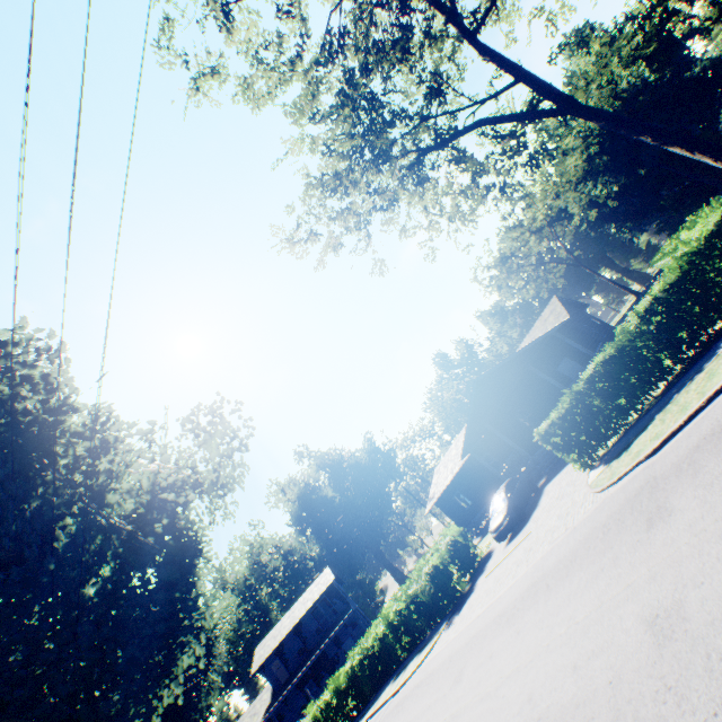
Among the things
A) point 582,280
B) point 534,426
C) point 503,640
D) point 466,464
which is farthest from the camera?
point 582,280

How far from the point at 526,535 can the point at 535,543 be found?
274 cm

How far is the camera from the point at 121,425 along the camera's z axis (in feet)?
40.5

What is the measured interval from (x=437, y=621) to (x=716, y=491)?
1813 centimetres

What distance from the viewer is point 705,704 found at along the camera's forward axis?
11.9 ft

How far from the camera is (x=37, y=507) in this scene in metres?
10.3

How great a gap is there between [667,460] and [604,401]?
4.79m

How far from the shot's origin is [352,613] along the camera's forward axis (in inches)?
1364

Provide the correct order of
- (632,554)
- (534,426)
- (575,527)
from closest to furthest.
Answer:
(632,554) → (575,527) → (534,426)

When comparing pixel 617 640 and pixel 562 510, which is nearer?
pixel 617 640

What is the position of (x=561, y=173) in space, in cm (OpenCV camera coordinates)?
(2425, -2275, 4372)

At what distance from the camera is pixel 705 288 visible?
10.8m

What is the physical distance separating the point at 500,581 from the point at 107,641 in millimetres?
14309

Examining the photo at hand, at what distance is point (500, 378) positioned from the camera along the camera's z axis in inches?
925

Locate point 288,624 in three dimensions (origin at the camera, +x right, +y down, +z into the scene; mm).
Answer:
(-7880, 28526, 39094)

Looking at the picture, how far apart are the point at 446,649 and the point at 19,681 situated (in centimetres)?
1511

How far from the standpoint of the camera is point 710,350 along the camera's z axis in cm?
1059

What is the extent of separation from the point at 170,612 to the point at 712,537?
16.0m

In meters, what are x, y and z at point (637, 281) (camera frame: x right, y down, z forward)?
(60.27, -17.31, 78.56)

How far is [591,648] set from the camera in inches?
233

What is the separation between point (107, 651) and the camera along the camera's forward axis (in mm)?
14062

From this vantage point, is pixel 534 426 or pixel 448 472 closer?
pixel 534 426

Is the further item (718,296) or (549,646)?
(718,296)
